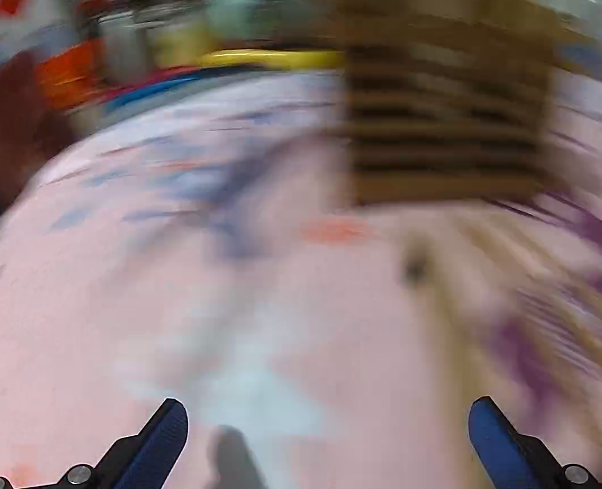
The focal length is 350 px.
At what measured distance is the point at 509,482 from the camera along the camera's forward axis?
64mm

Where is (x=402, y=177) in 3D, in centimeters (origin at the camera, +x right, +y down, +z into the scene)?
(5.8, -4.1, 19.7)

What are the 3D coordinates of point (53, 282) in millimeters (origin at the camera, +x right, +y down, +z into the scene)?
(-179, 18, 204)

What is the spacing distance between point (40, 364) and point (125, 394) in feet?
0.25

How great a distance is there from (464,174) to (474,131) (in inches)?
1.15

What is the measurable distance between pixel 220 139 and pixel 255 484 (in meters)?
0.29

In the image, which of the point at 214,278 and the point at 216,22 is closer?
the point at 214,278

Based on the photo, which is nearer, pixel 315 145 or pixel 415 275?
pixel 415 275

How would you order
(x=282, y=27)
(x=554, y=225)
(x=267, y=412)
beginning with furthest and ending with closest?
(x=282, y=27)
(x=554, y=225)
(x=267, y=412)

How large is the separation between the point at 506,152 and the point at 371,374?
0.16 metres

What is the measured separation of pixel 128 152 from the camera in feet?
1.16

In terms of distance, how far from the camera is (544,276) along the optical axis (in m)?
0.15

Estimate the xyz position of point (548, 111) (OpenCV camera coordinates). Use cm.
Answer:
(14.4, -8.8, 16.0)

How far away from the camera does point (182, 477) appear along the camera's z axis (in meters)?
0.10

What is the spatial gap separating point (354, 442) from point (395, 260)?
9.4 centimetres

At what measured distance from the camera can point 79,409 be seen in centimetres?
12.9

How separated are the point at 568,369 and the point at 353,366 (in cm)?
9.7

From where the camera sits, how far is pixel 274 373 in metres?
0.13

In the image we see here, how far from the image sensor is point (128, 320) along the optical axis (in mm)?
165

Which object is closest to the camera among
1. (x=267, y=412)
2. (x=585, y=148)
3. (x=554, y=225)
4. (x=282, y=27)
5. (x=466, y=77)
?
(x=267, y=412)

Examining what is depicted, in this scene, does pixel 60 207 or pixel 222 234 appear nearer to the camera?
pixel 222 234

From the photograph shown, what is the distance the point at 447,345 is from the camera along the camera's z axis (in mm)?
131

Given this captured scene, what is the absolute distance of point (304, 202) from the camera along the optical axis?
0.715 feet
